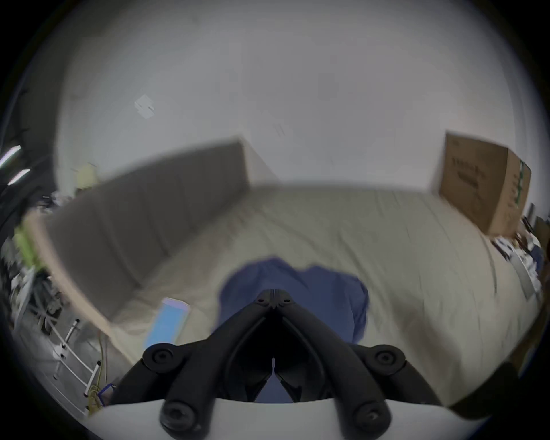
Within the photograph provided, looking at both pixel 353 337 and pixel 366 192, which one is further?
pixel 366 192

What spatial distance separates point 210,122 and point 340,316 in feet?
4.469

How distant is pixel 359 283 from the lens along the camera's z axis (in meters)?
0.340

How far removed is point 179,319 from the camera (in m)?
0.299

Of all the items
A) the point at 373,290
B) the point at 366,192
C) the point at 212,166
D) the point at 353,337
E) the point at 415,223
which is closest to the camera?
the point at 353,337

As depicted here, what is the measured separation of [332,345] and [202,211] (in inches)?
28.57

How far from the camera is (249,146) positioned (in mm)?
1071

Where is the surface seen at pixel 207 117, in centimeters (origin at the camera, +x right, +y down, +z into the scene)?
(-52.1, -79.2, 101.5)

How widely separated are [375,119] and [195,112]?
4.302ft

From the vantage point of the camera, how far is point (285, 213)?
0.729 m

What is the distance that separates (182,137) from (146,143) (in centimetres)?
57.1

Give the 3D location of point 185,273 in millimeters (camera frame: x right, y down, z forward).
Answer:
(-279, 163, 440)

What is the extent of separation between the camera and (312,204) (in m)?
0.786

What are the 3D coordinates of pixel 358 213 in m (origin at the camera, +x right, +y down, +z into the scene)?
(0.369, -0.033, 0.662)

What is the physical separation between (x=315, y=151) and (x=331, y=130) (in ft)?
0.591

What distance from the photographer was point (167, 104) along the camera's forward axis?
3.261 ft

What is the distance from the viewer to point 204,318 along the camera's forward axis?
307mm

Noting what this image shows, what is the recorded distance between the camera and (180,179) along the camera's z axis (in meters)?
0.539

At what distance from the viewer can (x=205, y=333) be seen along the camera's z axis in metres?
0.273

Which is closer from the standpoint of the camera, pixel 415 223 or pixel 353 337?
pixel 353 337

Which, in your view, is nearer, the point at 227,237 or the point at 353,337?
the point at 353,337

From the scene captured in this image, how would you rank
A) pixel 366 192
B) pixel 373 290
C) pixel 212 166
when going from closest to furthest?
pixel 373 290, pixel 212 166, pixel 366 192

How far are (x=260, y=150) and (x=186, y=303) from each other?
3.347 ft
